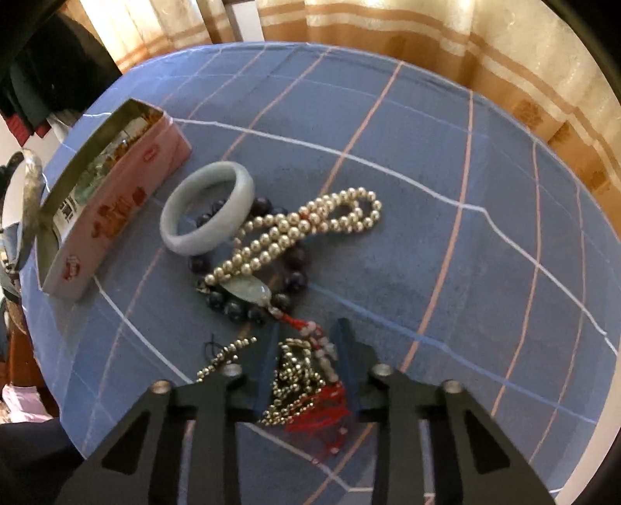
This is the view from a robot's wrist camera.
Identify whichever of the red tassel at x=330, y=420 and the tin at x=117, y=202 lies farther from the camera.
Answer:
The tin.
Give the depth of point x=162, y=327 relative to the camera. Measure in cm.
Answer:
~13.5 cm.
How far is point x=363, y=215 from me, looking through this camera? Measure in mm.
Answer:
~138 mm.
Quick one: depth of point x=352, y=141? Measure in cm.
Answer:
~15.9 cm.
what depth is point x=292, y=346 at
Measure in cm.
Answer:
~12.2 cm.
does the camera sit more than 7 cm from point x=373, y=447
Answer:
Yep.
